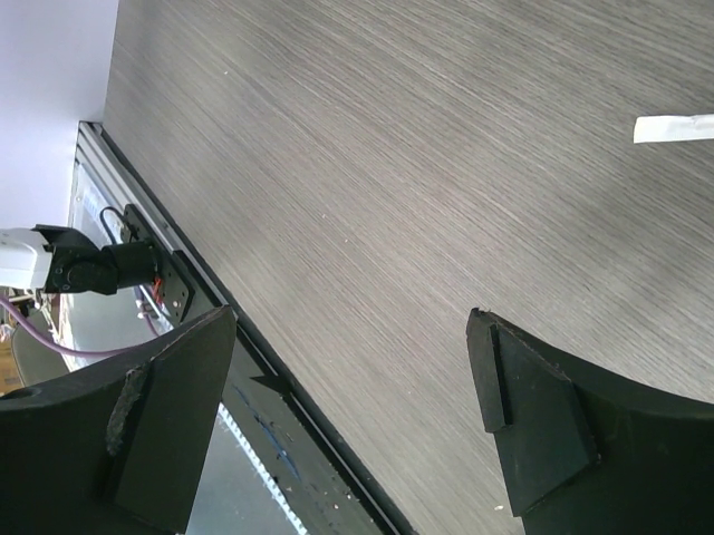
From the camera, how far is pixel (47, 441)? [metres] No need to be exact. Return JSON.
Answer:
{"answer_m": 0.06}
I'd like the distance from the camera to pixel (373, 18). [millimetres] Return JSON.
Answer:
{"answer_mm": 340}
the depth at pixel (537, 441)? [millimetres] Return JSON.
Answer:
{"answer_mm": 97}
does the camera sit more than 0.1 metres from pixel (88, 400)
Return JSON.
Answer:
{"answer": false}
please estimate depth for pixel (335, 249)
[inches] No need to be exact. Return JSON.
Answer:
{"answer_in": 16}
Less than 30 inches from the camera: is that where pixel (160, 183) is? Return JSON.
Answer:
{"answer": true}
